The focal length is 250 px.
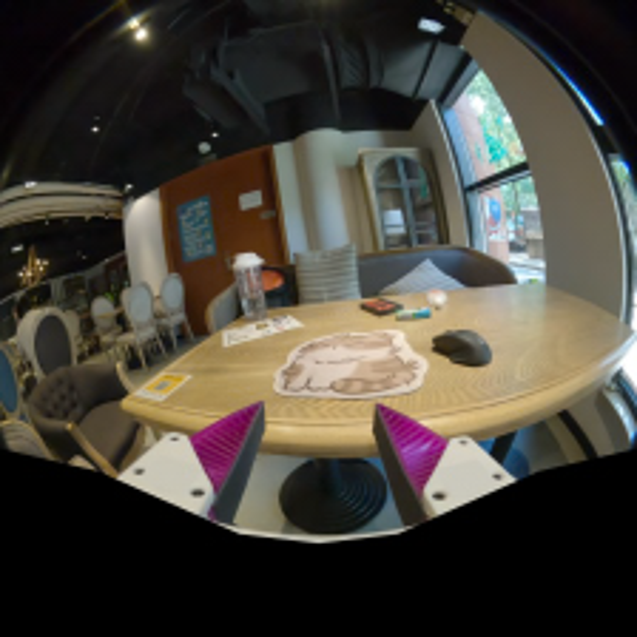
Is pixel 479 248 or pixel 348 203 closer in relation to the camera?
pixel 479 248

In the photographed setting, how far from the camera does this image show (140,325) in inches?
92.39

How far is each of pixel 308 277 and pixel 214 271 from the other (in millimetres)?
2204

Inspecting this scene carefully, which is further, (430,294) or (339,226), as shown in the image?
(339,226)

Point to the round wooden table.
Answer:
(541,356)

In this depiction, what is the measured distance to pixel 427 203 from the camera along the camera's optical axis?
2.453 metres

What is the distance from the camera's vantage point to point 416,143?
236.4 cm

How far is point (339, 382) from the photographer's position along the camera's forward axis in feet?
1.184

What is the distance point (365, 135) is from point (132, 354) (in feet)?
13.773

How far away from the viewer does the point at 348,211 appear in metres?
2.779

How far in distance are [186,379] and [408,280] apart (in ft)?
4.736

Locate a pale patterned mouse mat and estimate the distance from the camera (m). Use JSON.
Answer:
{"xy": [351, 362], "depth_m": 0.418}

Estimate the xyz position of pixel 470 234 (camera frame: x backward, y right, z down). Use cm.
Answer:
(-200.5, 148.2, -81.1)

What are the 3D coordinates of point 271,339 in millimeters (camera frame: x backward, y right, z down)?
(-599, -115, 54)

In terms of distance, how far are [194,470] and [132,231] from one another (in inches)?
183.89

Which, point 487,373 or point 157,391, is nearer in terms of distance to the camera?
point 487,373

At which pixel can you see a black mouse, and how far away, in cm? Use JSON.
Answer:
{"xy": [462, 348], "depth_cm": 34.6}

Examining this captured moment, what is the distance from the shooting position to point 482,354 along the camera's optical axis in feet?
1.044

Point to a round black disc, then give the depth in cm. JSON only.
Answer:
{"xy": [334, 496], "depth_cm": 86.2}

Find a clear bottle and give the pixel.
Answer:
[251,282]

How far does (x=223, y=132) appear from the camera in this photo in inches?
89.28

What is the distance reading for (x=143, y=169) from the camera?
251.2cm
